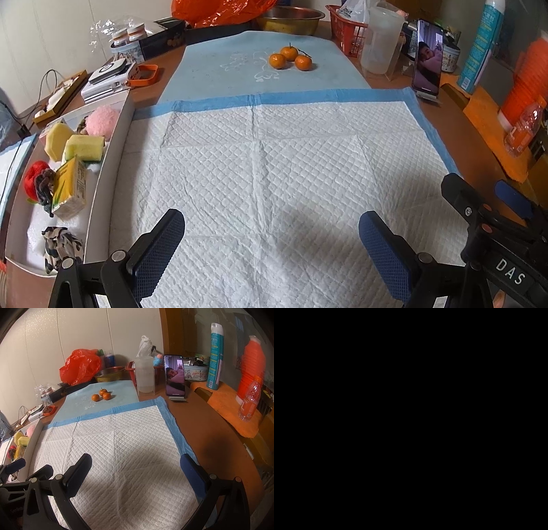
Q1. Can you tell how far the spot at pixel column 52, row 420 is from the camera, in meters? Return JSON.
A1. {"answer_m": 0.369}

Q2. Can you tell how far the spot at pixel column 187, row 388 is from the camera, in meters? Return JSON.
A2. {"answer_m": 0.423}

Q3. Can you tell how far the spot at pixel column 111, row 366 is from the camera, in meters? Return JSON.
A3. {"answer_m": 0.630}

